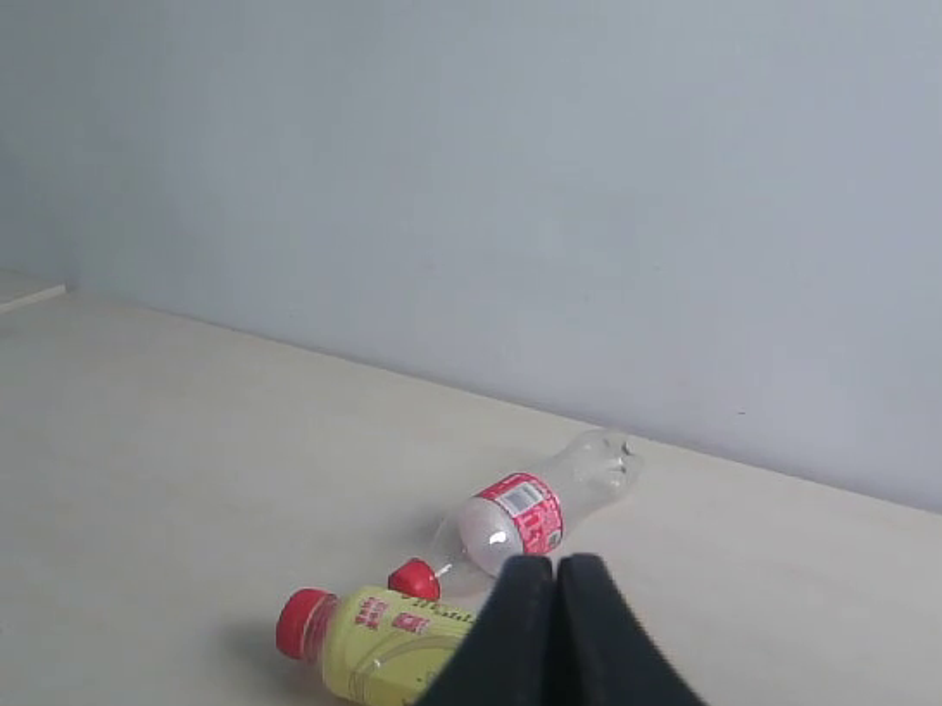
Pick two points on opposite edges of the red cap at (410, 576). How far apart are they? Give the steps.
True span ≈ 3.0 cm
Edges: (394, 572), (439, 583)
Span in the image = √((439 − 394)² + (583 − 572)²) = 46 px
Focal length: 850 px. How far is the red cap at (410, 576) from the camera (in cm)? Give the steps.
Depth = focal length × true span ÷ span in the image = 850 × 3.0 ÷ 46 = 55.4 cm
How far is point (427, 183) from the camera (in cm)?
81.1
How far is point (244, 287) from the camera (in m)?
0.96
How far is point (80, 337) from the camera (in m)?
0.94
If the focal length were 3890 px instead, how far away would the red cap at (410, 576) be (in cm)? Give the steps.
Depth = focal length × true span ÷ span in the image = 3890 × 3.0 ÷ 46 = 253.7 cm
